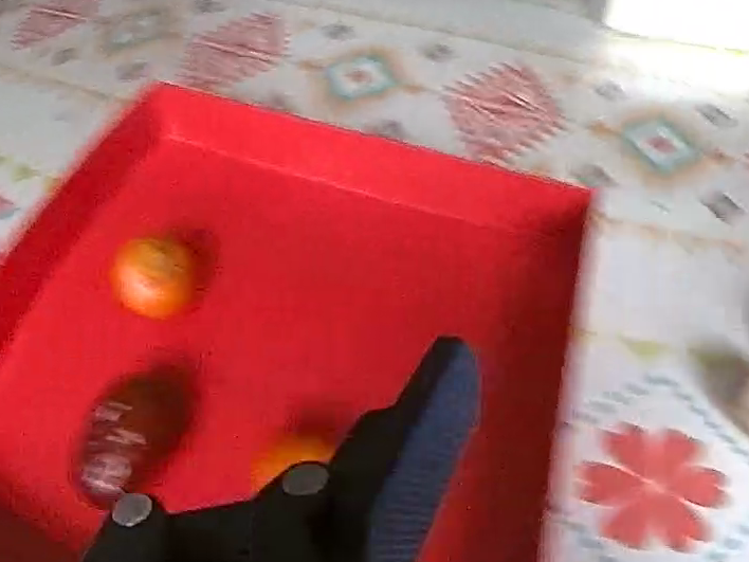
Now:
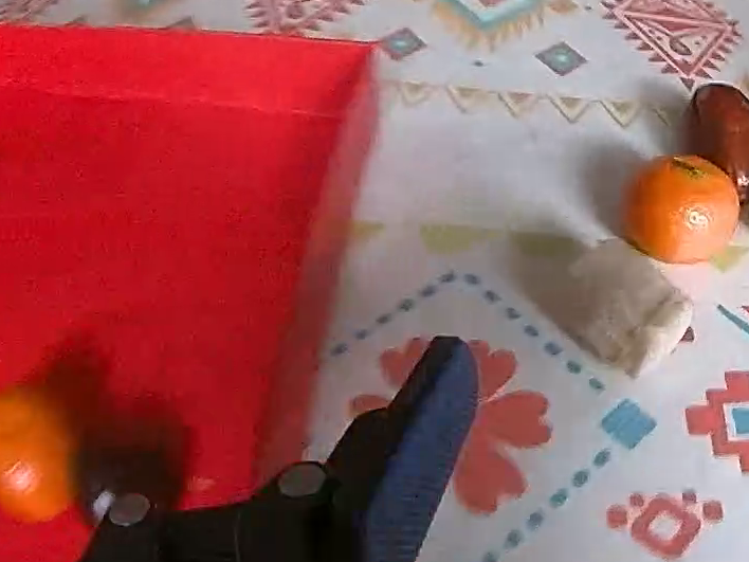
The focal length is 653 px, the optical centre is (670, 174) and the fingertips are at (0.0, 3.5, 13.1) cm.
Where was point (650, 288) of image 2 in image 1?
out of view
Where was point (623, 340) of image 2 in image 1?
out of view
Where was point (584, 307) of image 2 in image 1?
out of view
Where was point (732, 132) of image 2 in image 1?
out of view
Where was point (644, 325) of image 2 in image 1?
out of view
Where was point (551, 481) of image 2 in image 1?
[726, 531]
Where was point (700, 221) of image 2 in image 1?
out of view
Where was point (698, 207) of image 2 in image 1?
out of view
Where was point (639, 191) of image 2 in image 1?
out of view
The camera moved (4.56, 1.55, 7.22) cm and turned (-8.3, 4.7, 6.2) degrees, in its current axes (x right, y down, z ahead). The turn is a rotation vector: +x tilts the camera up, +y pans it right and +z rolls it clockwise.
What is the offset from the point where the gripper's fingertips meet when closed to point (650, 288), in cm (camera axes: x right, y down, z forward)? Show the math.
Match in image 1: out of view, so can't triangulate
Depth ≈ 17.2 cm
Right of the camera = (x − centre x) × depth / focal length = (650 − 670) × 17.2 / 653 = -0.5 cm
Down from the camera = (y − centre y) × depth / focal length = (288 − 174) × 17.2 / 653 = 3.0 cm
Offset = (right, down, depth) − fingertips = (-0.5, 3.0, 17.2) − (0.0, 3.5, 13.1) = (-0.5, -0.5, 4.1) cm
Between the fingers? no
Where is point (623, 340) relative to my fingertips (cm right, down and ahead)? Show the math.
Match in image 1: out of view, so can't triangulate
Depth ≈ 17.2 cm
Right of the camera = (x − centre x) × depth / focal length = (623 − 670) × 17.2 / 653 = -1.2 cm
Down from the camera = (y − centre y) × depth / focal length = (340 − 174) × 17.2 / 653 = 4.4 cm
Offset = (right, down, depth) − fingertips = (-1.2, 4.4, 17.2) − (0.0, 3.5, 13.1) = (-1.2, 0.9, 4.1) cm
Between the fingers? no
